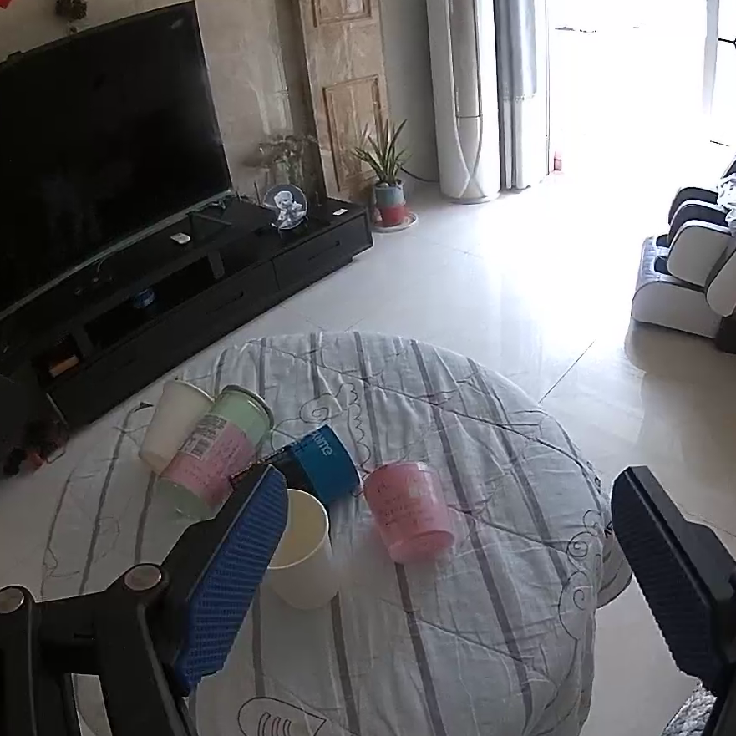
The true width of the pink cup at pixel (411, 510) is 0.06m.
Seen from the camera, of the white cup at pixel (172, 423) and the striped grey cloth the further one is the white cup.
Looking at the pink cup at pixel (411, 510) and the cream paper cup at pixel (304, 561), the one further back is the pink cup.
